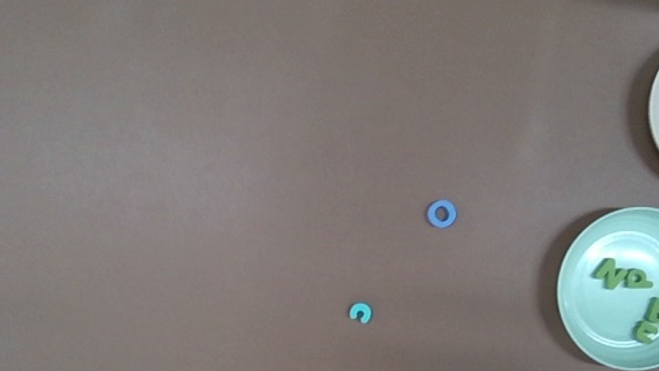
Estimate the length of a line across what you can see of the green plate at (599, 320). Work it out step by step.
Actual size ≈ 19.9 cm
Edges: (637, 207), (637, 370)
Size in pixels = 370 - 207 = 163 px
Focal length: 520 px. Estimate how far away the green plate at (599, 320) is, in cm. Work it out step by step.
Depth = focal length * actual size / size in pixels = 520 * 19.9 / 163 = 63.5 cm
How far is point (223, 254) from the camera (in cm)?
62.8
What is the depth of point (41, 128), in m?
0.61
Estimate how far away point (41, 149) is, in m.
0.61
